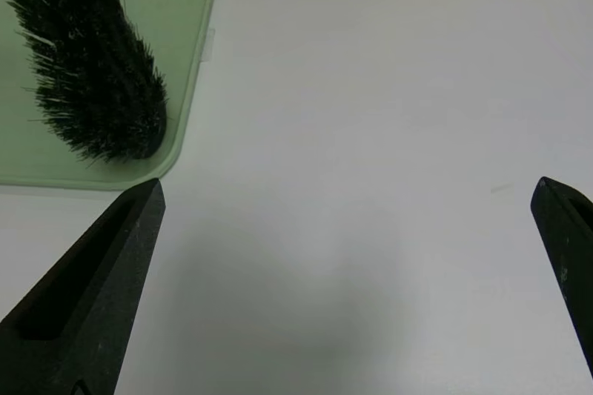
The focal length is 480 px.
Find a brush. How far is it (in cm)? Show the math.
Pixel: (101, 87)
Edge pixels: (32, 64), (137, 35)
Size in pixels = √((137 − 32)² + (64 − 35)²) = 109 px
Physical size ≈ 5.9 cm
Distance from the camera = focal length × physical size / size in pixels = 480 × 5.9 / 109 = 26.0 cm
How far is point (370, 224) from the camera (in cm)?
28.9
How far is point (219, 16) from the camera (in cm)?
35.9
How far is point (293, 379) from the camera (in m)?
0.257
